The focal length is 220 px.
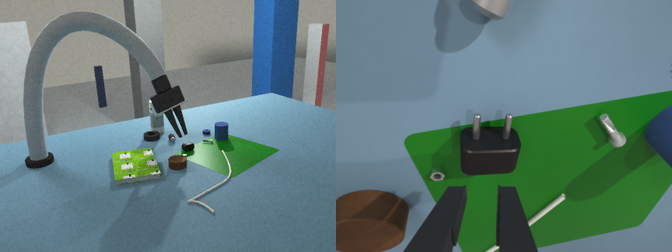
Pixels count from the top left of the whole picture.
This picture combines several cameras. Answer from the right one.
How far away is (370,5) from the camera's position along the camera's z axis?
0.094 metres

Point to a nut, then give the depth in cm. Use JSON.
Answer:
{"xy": [437, 175], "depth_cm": 17.0}

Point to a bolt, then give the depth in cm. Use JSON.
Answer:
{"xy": [615, 136], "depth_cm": 16.5}

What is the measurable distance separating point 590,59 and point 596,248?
1.134 ft

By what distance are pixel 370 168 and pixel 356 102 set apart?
5.8 centimetres

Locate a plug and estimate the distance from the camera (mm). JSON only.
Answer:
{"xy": [489, 148], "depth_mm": 132}

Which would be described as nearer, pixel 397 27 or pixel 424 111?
pixel 397 27

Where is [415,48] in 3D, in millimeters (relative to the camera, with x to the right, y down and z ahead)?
(-44, -39, 108)

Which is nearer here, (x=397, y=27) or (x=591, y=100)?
(x=397, y=27)

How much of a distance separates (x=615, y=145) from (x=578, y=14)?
10.6cm

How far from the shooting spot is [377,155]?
0.149 metres

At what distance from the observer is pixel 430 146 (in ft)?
0.496

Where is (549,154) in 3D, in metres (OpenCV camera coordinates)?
(0.037, 0.023, 0.179)

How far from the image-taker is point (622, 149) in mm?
192

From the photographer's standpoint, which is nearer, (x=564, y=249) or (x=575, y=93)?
(x=575, y=93)

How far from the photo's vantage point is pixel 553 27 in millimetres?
113

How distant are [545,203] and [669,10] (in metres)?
0.189

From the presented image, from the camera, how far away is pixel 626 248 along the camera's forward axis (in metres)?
0.383

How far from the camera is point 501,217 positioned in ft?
0.278

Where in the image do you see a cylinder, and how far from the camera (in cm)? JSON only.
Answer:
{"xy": [370, 221], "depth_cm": 15.4}

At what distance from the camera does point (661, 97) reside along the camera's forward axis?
158 millimetres
